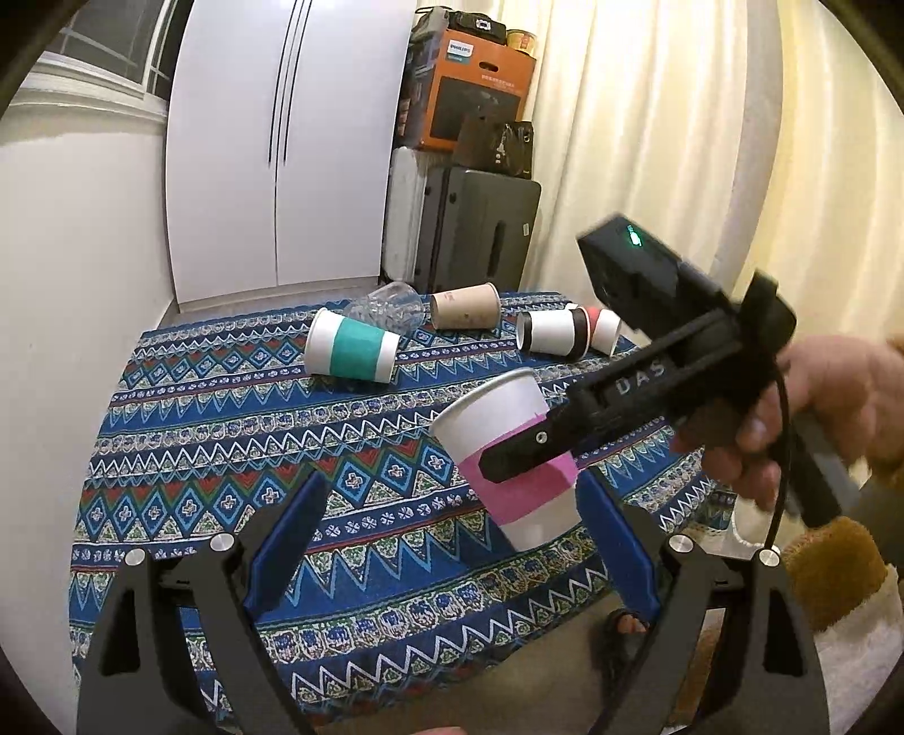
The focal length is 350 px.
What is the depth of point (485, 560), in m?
0.23
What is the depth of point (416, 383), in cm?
39.1
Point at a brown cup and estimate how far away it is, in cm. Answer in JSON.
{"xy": [466, 306], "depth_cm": 47.3}
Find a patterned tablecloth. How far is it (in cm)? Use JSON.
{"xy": [226, 430], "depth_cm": 28.3}
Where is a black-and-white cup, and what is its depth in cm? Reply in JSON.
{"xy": [551, 334], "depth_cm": 45.6}
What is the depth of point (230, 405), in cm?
30.9
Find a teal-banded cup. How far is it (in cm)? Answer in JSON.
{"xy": [353, 354], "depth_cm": 34.2}
